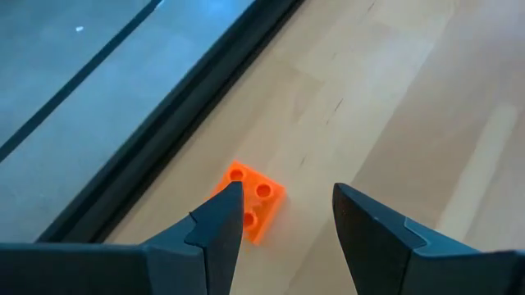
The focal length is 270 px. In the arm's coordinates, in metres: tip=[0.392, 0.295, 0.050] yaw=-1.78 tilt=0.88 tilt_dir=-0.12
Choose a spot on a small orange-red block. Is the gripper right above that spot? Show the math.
Small orange-red block: pixel (256, 197)
Spot straight below the gripper: (292, 222)
Gap right in the picture ≈ -0.017 m
Gap up in the picture ≈ 0.009 m
Picture right, in the arm's axes = (cos(yaw), sin(yaw)) = (cos(-1.78), sin(-1.78)) = (-0.208, -0.978)
Picture up, in the arm's axes = (-sin(yaw), cos(yaw)) = (0.978, -0.208)
Move = gap right × picture right + gap up × picture up = -0.017 × (-0.208, -0.978) + 0.009 × (0.978, -0.208) = (0.012, 0.015) m
Goal = tip + move = (0.392, 0.295) + (0.012, 0.015) = (0.404, 0.310) m
Distance to move = √(0.012² + 0.015²) = 0.019 m
Lined up (within 0.02 m)? 0.019 < 0.02, so yes
